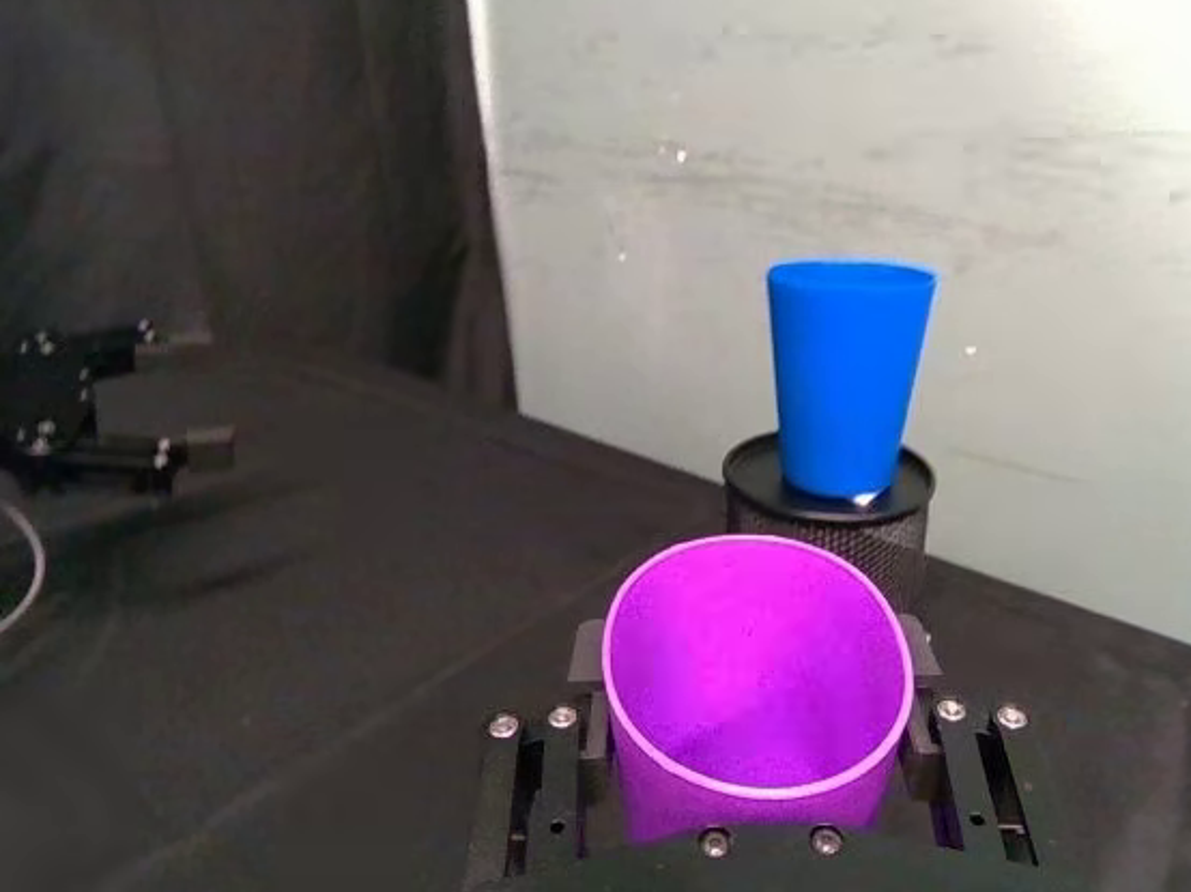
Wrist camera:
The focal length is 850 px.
**What's the 3D distance the purple cup at (757, 663) to the tall blue cup at (848, 319)? Tell me briefly.**
Straight line: 15.0 cm.

**Determine whether the tall blue cup at (848, 319) or the purple cup at (757, 663) is closer to the camera. Tell me briefly.**
Going with the purple cup.

**To pick up the tall blue cup at (848, 319), how wide is it across? Tell me briefly.**
Maybe 5.0 cm.

**How much length does the tall blue cup at (848, 319) have? Tell me briefly.**
around 9.6 cm

